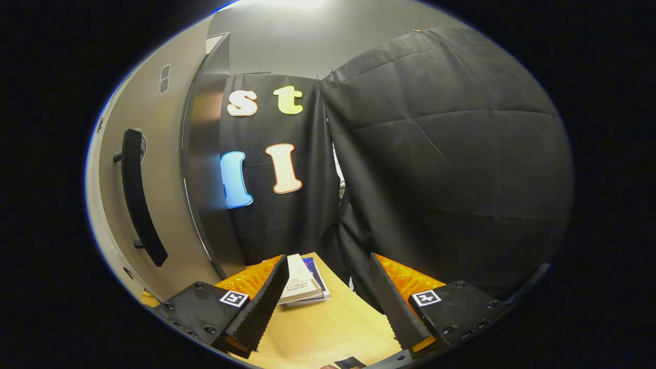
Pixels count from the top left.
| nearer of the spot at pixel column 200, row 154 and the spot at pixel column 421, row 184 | The spot at pixel column 200, row 154. |
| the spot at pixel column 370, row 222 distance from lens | 792 mm. |
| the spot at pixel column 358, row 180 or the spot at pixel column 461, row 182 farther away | The spot at pixel column 358, row 180. |
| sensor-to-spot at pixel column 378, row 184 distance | 763 mm. |
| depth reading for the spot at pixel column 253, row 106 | 828 mm. |
